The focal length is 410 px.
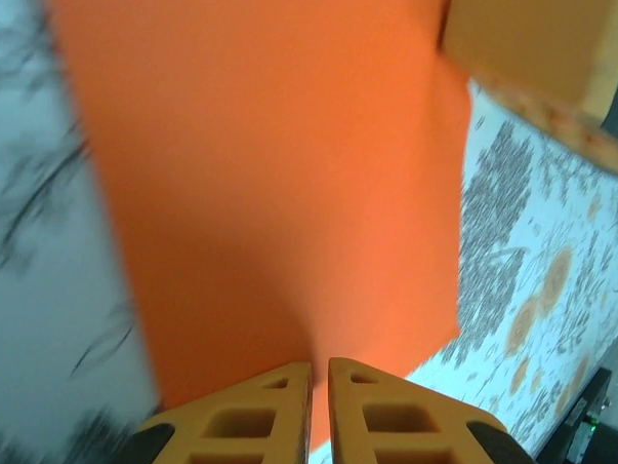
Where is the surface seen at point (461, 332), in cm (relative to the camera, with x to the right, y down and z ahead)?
(5.7, 3.7, 14.9)

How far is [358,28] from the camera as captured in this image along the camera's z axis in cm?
7.8

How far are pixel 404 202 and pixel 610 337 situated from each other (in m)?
0.427

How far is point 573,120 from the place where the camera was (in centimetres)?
8.2

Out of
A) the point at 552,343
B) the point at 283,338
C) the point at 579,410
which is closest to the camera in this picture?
the point at 283,338

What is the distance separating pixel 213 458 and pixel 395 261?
0.066 m

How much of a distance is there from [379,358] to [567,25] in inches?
3.52

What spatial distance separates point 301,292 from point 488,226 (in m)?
0.086

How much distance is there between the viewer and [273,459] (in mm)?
56

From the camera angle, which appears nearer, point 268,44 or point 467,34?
point 268,44

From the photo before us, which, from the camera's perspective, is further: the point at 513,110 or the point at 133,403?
the point at 513,110

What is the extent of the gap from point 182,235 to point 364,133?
0.044 meters

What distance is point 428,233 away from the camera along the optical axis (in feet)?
0.377

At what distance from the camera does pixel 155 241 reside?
0.203 ft

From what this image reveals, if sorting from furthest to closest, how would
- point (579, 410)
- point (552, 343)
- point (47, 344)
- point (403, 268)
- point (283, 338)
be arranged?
point (579, 410) → point (552, 343) → point (403, 268) → point (283, 338) → point (47, 344)

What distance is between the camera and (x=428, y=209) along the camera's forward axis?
112 millimetres

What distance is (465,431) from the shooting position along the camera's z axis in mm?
60

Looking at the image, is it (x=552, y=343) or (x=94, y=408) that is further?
(x=552, y=343)

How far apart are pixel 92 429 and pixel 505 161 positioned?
13.7 centimetres

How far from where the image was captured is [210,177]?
0.214ft

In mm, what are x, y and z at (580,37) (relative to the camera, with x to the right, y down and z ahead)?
(50, -36, 73)

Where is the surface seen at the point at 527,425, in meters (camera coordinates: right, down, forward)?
(0.142, 0.126, 0.260)

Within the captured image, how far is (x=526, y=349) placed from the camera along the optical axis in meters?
0.213
